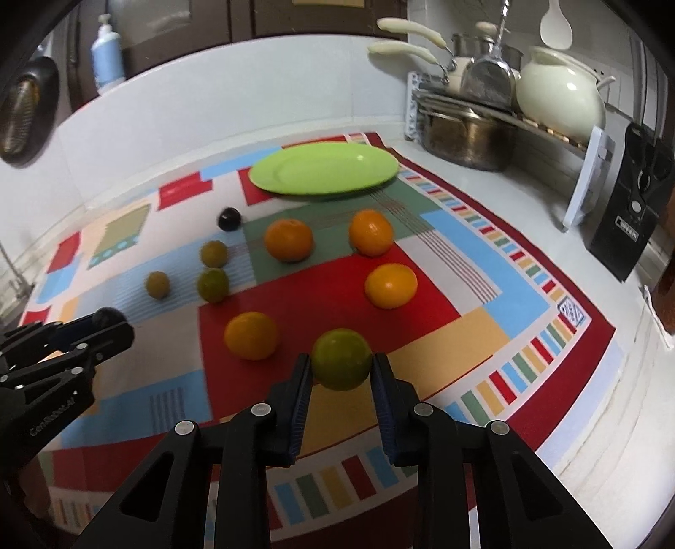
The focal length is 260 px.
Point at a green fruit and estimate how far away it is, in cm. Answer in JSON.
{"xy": [341, 355], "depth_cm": 10.7}
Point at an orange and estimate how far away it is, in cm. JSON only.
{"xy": [371, 233], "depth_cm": 20.8}
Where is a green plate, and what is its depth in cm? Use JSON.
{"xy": [312, 168], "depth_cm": 37.4}
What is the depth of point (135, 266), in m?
0.24
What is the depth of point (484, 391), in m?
0.14
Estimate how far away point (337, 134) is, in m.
0.46
